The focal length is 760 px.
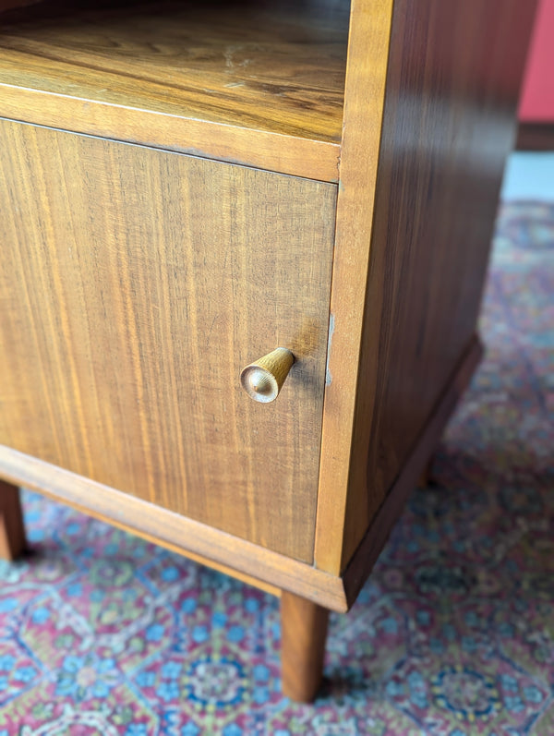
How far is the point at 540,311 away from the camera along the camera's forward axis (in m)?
1.39

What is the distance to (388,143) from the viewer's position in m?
0.43

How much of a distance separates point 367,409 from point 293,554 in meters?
0.14

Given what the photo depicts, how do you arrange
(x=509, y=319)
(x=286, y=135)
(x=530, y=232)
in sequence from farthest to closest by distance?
(x=530, y=232), (x=509, y=319), (x=286, y=135)

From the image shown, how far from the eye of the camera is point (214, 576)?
855 mm

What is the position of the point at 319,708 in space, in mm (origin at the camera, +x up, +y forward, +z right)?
(-327, 727, 41)

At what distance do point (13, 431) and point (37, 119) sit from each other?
0.31 meters

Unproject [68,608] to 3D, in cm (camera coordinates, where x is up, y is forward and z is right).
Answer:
(-26, 82, -22)

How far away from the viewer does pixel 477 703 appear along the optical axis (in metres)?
0.73

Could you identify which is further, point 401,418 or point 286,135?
point 401,418

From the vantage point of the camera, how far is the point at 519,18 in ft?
2.41

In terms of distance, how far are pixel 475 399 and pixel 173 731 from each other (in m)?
0.68

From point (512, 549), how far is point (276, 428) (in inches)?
19.6

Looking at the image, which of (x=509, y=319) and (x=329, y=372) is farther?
(x=509, y=319)

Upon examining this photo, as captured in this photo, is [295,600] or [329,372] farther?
[295,600]

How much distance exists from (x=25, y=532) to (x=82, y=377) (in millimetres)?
349

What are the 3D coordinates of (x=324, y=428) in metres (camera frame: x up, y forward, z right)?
(-0.04, 0.52, 0.03)

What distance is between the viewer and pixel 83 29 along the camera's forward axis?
616mm

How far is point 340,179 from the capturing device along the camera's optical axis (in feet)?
1.41

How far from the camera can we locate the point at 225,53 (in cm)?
58

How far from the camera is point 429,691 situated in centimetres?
74

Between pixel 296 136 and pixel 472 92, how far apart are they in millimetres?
249

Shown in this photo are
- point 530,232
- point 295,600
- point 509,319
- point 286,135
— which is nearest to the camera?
point 286,135
